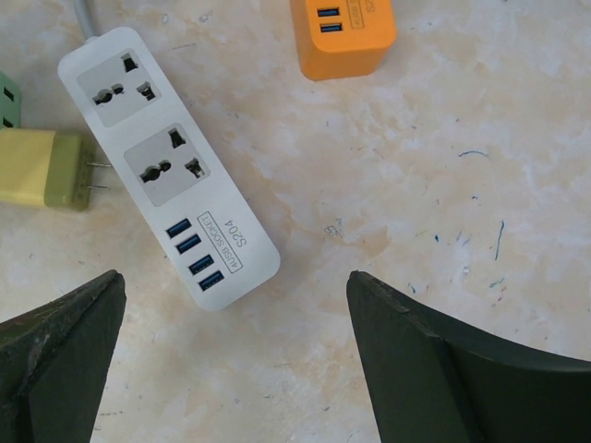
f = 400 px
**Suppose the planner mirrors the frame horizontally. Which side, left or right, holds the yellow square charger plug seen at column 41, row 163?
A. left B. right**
B

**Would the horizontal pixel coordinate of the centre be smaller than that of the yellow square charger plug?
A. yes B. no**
B

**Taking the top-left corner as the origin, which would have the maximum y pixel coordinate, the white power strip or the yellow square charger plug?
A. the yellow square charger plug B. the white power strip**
B

